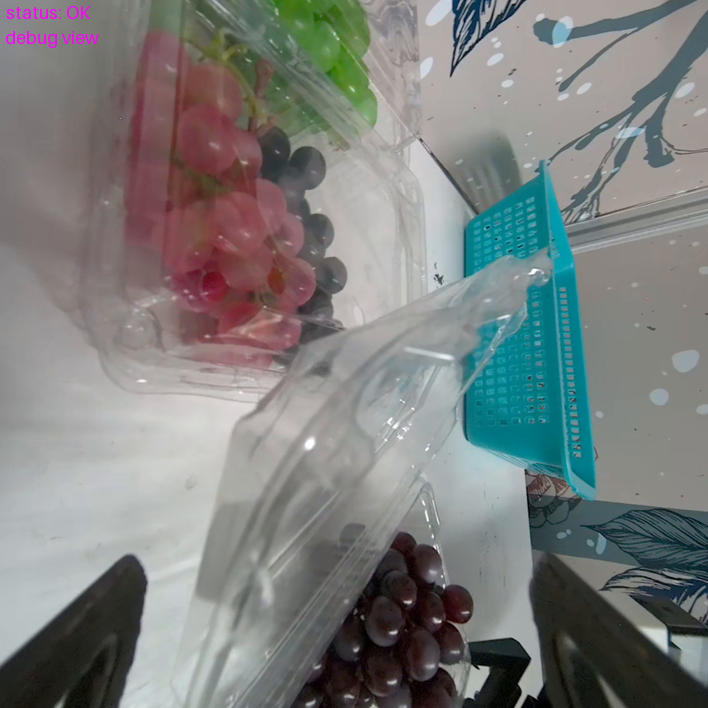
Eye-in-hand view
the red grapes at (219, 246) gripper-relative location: 4 cm left; 6 cm up; 6 cm forward
